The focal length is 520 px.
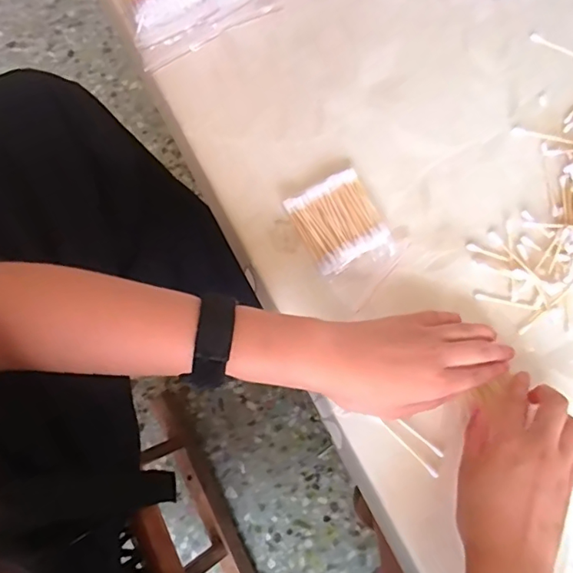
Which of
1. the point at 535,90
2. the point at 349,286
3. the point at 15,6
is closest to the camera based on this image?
the point at 349,286

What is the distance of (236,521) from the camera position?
0.76 meters

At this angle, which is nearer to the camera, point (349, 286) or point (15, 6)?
point (349, 286)

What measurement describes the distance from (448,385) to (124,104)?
811 millimetres

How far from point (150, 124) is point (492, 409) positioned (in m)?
0.77

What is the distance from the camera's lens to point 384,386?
1.145 ft

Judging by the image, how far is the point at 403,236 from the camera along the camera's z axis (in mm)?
432

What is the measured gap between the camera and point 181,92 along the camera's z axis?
47.0 cm

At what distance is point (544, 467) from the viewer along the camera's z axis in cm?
33.4

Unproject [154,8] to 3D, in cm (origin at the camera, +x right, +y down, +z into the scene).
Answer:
(-11.1, -23.3, 43.9)

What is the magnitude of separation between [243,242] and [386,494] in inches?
9.02

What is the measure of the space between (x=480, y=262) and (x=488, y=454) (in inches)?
6.10

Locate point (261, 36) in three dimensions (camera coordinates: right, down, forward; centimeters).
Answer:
(-2.3, -23.2, 48.4)

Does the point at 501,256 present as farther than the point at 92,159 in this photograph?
No

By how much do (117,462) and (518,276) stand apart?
0.38m

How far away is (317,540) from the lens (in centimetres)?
75.0

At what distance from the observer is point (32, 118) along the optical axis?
48.4cm

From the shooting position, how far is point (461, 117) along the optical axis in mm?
465

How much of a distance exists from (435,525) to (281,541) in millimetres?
434

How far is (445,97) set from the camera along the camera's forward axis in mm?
471

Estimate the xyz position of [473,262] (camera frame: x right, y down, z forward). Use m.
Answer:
(0.154, -0.020, 0.430)

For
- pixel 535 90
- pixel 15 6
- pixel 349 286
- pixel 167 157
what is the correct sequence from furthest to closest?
1. pixel 15 6
2. pixel 167 157
3. pixel 535 90
4. pixel 349 286

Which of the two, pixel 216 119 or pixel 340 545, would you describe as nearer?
pixel 216 119
